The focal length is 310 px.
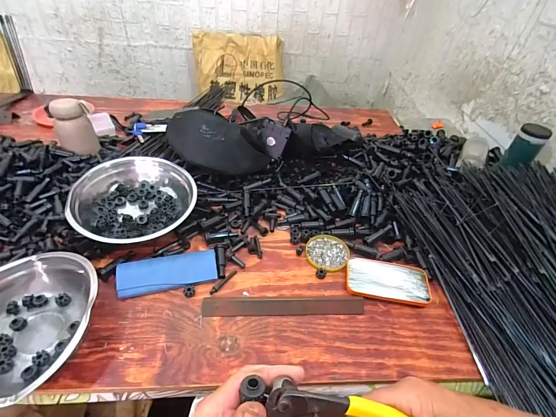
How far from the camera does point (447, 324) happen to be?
1.727 ft

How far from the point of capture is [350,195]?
27.86 inches

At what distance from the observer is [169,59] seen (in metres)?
1.791

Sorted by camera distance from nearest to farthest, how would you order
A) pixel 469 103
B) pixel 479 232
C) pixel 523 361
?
pixel 523 361 < pixel 479 232 < pixel 469 103

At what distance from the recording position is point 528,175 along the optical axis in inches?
26.57

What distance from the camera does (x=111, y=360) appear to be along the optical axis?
0.448m

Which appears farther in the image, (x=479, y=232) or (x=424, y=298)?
(x=479, y=232)

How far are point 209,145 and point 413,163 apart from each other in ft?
1.699

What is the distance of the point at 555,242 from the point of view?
1.865ft

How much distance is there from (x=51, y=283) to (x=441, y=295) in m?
0.662

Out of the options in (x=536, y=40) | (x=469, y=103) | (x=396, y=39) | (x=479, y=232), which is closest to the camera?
(x=479, y=232)

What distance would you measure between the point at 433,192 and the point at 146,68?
1.759m

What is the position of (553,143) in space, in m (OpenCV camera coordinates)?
(0.665, -0.158, 0.756)

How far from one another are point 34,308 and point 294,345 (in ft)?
1.358

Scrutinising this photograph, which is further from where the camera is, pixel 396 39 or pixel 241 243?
pixel 396 39

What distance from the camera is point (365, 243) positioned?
636 mm

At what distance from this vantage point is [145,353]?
1.503 ft

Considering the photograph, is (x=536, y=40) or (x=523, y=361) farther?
(x=536, y=40)

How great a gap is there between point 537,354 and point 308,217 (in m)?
0.434

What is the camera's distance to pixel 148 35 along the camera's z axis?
1.697 meters

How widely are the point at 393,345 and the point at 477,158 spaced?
1.902ft

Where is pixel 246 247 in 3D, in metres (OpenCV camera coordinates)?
(-0.062, 0.076, 0.611)

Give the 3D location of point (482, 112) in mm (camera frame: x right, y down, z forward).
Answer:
(649, -304, 992)
